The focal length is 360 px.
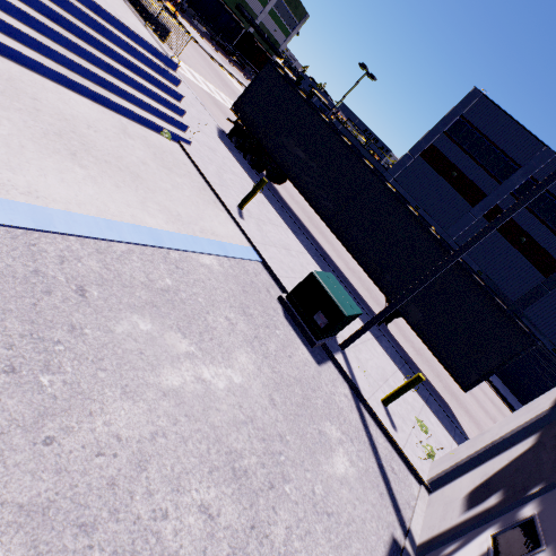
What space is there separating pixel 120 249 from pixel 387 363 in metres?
8.48

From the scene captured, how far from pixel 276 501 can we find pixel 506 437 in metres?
5.06

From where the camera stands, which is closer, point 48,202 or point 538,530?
point 538,530

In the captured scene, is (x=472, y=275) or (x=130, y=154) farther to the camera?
(x=472, y=275)

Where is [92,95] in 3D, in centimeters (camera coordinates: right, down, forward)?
(-450, -446, 901)

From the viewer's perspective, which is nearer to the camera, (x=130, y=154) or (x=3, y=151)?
(x=3, y=151)

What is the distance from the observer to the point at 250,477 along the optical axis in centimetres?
469

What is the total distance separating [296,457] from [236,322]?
101 inches

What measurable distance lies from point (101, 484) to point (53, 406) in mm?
868

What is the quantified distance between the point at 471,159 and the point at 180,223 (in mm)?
30876

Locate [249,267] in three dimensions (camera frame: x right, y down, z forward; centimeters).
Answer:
(-70, -28, 907)

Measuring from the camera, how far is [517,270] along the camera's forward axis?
28.6 meters

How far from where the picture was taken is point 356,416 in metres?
7.76

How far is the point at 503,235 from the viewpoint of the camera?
95.5 ft

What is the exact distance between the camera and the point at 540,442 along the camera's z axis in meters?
6.22

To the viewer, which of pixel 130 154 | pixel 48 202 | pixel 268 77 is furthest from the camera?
pixel 268 77

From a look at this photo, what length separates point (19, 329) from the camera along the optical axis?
3926 millimetres

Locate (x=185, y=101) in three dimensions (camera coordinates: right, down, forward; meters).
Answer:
(-3.96, -7.70, 15.83)

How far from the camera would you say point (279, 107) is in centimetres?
1555

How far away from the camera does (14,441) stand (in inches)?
127

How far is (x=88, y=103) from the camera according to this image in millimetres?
8798

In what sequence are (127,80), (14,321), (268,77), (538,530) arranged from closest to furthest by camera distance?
(14,321) < (538,530) < (127,80) < (268,77)

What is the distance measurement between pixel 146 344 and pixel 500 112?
35387mm
